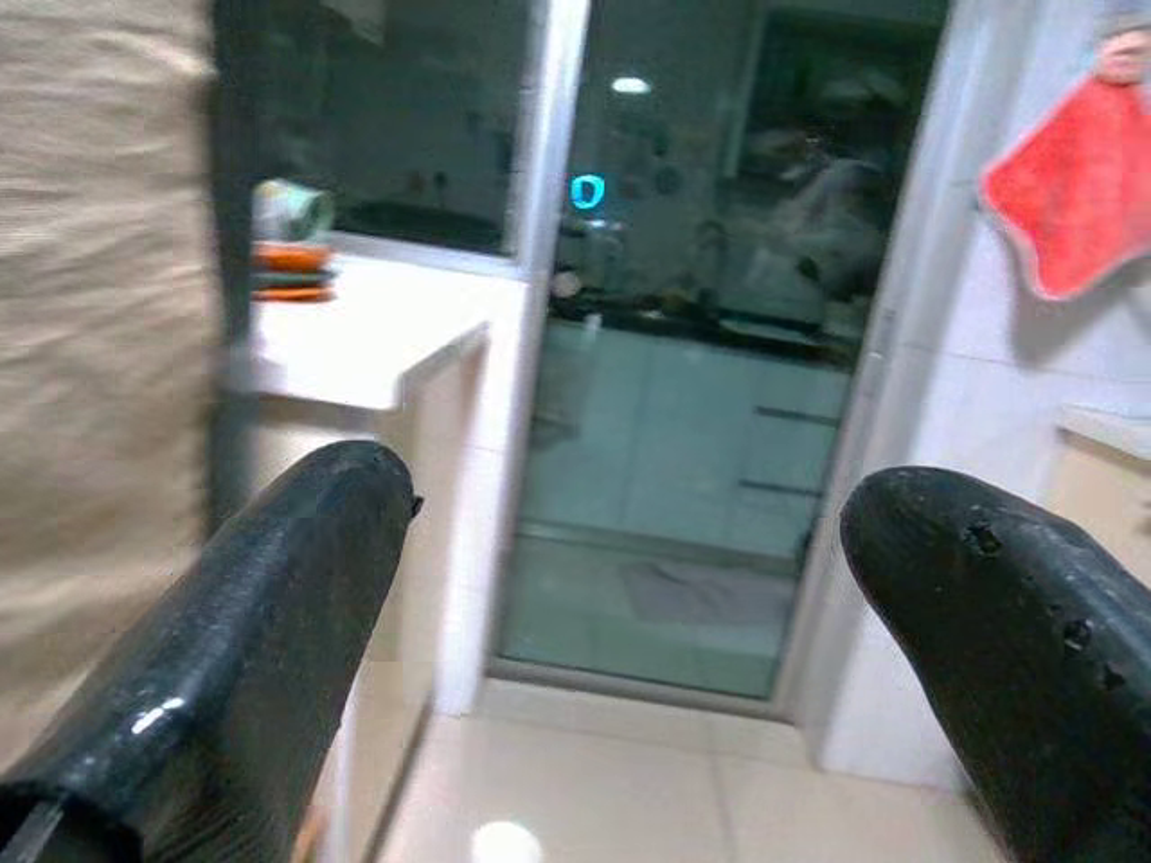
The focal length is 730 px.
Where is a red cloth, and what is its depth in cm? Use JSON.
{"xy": [1079, 178], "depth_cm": 93.9}
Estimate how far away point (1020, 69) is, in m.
0.984
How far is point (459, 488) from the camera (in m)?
1.177
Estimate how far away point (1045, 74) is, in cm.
97.0
